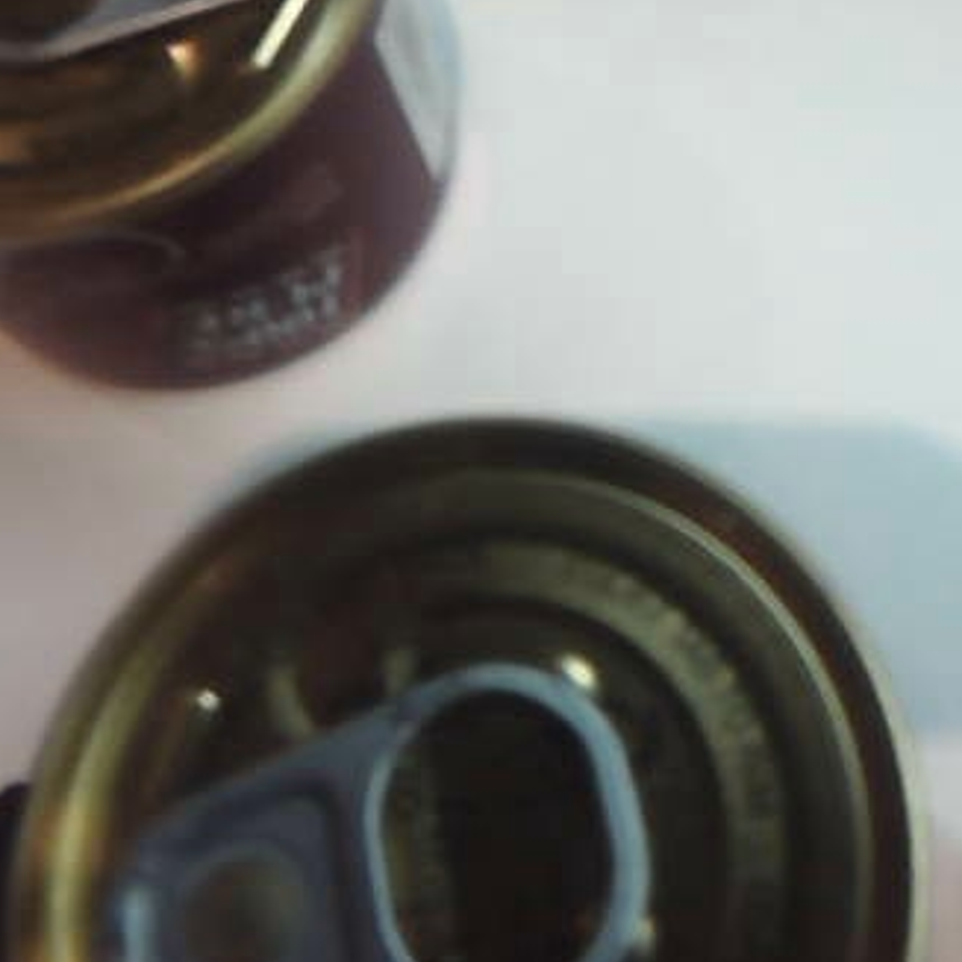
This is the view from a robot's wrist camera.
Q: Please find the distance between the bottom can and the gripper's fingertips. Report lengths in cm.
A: about 1.6 centimeters
